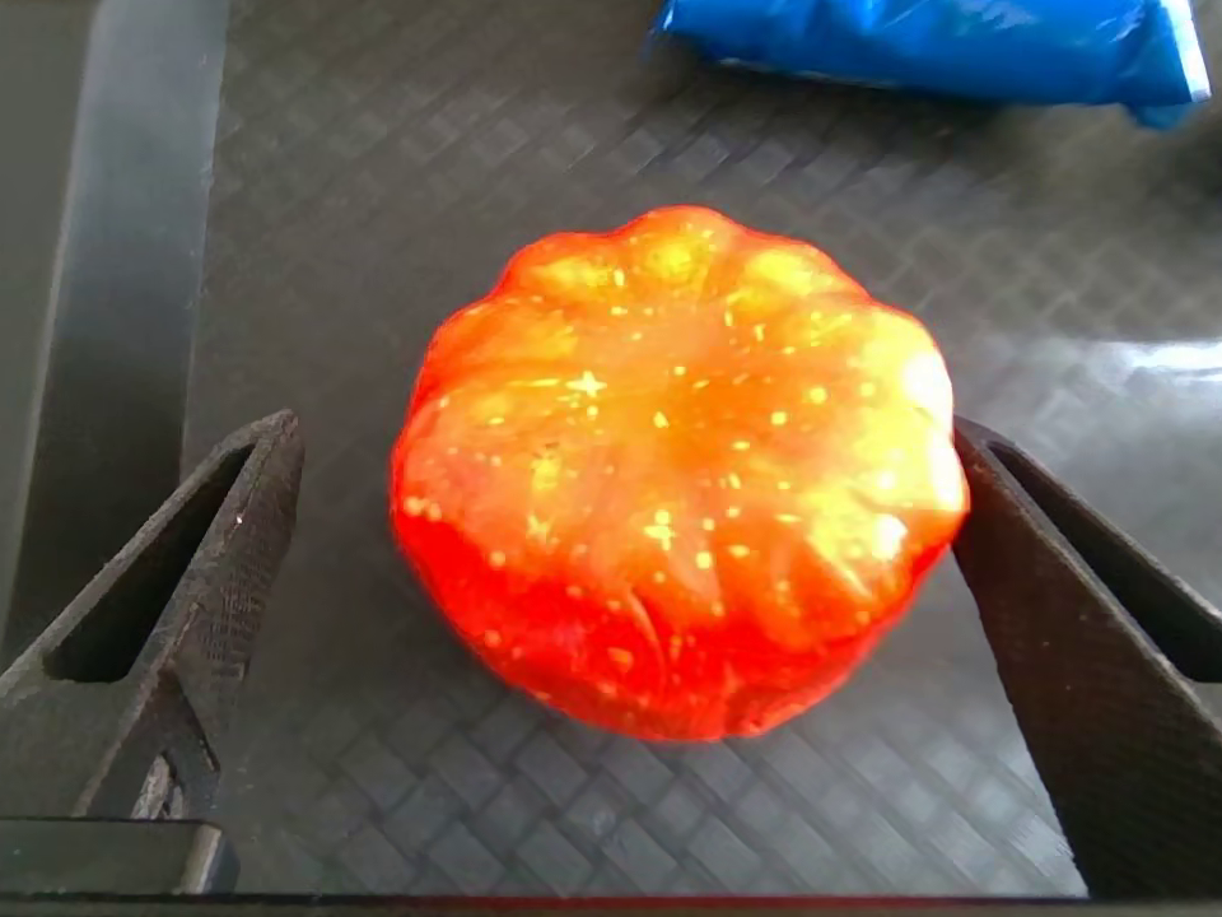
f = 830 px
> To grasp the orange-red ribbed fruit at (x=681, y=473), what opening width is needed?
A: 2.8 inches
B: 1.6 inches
A
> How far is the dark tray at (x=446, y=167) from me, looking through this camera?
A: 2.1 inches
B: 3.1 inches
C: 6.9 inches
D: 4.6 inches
C
